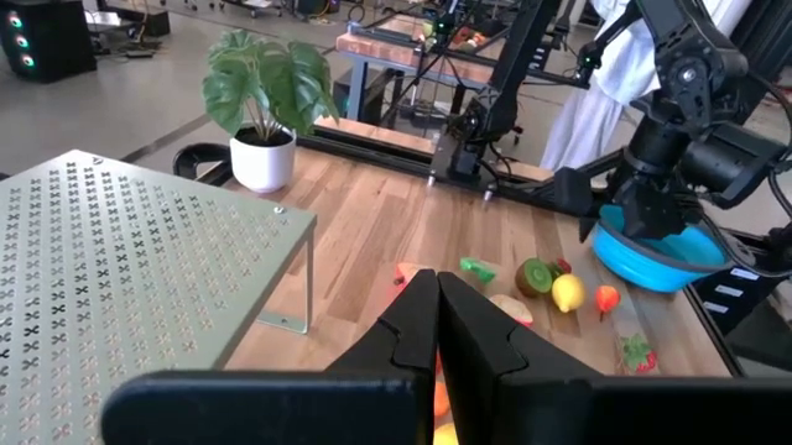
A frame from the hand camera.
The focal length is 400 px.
Which horizontal direction in the frame leads the potted plant to the bowl at x=661, y=265?
right
If the robot picked up the fruit at x=567, y=284, would it need to carry it left or right to reach the potted plant?
left
Would the fruit at x=567, y=284 turn out too wide for fingers spreading to 30 mm?
yep
